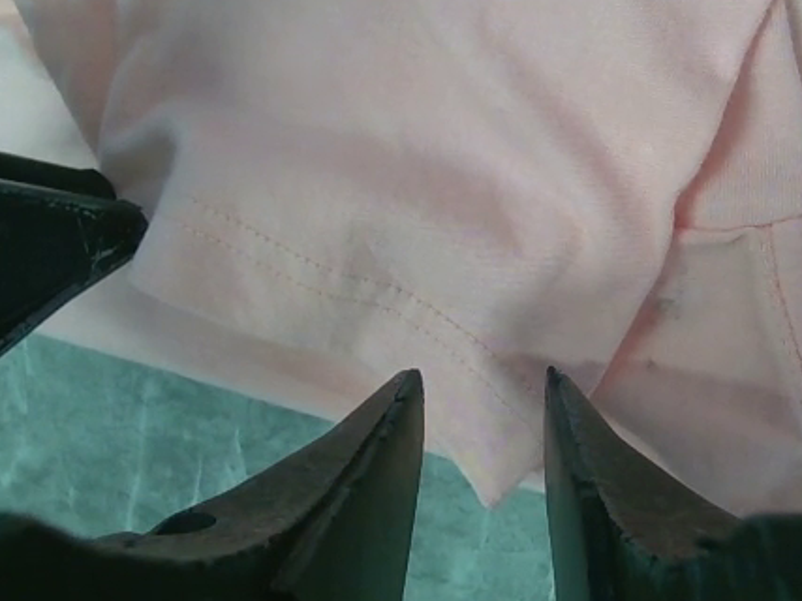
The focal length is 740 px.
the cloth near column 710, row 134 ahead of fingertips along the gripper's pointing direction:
3 cm.
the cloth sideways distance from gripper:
Right: 4 cm.
